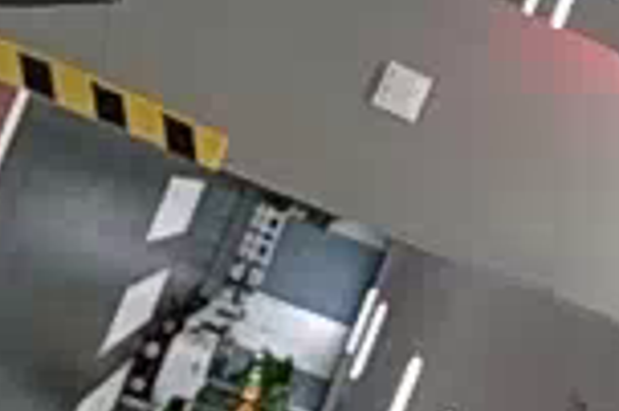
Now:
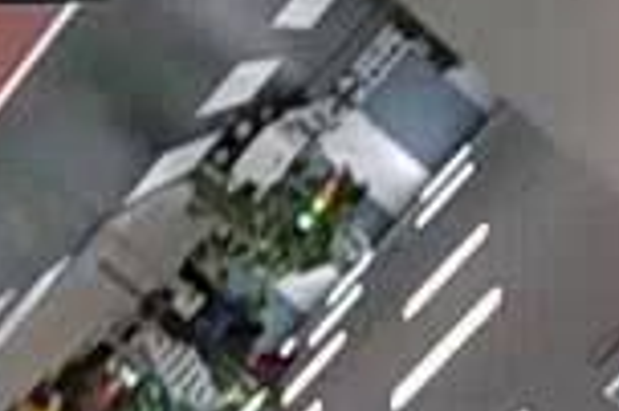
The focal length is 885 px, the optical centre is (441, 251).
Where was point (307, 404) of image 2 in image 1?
out of view
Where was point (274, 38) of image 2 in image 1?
[155, 251]
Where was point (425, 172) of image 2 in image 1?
[342, 327]
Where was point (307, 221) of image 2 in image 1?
out of view
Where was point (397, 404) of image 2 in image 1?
out of view
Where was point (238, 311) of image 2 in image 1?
out of view
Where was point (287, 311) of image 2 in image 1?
out of view
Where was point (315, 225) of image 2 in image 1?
out of view
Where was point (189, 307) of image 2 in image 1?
out of view
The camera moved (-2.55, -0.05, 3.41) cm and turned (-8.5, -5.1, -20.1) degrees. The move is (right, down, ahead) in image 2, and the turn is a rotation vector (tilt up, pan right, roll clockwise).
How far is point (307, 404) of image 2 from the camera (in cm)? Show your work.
In image 1: out of view, so can't triangulate
Depth by eye ≈ 734.0 cm
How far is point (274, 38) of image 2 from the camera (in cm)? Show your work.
In image 1: (155, 251)
Lens distortion: small
Without the rotation = (155, 251) rotated by (8.5, 5.1, 20.1) degrees = (274, 38)
Shift in x = 274 − 274 = 0 px, too small to triangulate
Depth by eye ≈ 566.5 cm
